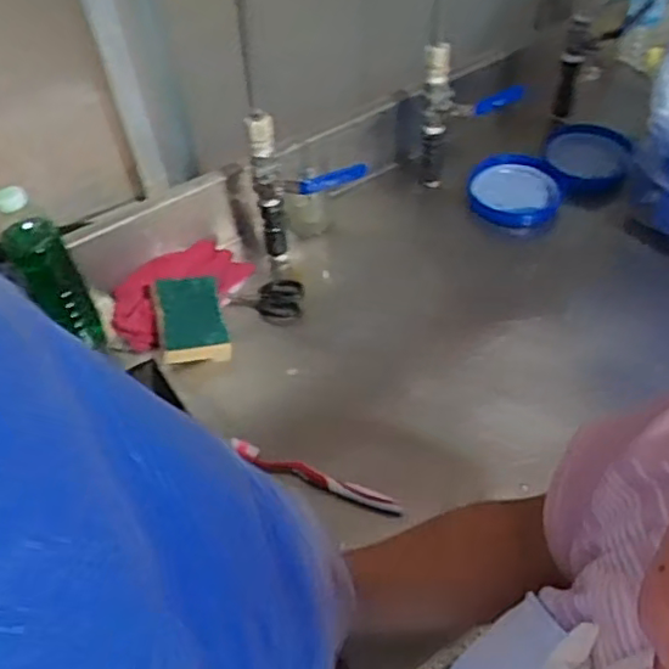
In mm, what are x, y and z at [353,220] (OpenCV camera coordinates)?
(26, -154, 972)

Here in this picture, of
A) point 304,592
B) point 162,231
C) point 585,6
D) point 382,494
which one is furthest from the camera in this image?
point 585,6

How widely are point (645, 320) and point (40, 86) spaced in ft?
2.422

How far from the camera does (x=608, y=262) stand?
2.941ft

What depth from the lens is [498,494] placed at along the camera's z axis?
70.6 cm

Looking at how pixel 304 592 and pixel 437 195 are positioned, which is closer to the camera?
pixel 304 592

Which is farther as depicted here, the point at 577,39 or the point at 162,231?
the point at 577,39

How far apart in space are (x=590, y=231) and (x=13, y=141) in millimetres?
729

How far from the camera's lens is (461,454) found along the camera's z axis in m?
0.732

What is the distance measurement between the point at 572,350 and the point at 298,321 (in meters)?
0.320

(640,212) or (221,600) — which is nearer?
(221,600)

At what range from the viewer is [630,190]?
955 mm

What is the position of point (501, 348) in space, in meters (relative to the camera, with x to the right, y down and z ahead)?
(0.194, 0.016, 0.829)

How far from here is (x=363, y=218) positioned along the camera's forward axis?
3.212 ft

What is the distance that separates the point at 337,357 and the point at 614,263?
373 mm

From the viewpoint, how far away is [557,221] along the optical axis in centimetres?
95.4

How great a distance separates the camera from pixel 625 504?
325 millimetres

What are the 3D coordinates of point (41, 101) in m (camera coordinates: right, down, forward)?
(-0.337, -0.268, 0.825)

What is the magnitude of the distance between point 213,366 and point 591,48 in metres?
0.759

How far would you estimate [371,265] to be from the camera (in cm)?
92.0

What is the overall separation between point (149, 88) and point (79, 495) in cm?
69.3

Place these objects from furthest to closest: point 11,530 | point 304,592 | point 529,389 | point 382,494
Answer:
point 529,389 > point 382,494 > point 304,592 > point 11,530

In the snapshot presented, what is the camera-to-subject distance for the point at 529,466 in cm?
71.6
